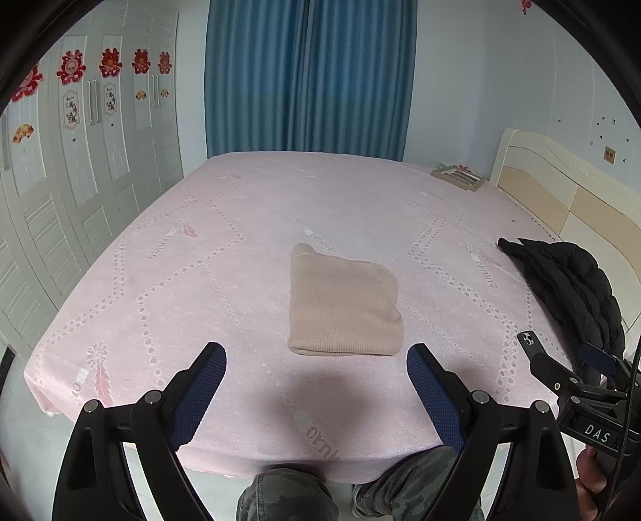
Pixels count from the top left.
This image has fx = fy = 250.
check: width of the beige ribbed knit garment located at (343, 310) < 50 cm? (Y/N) Y
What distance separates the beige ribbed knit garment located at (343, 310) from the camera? around 42.7 cm
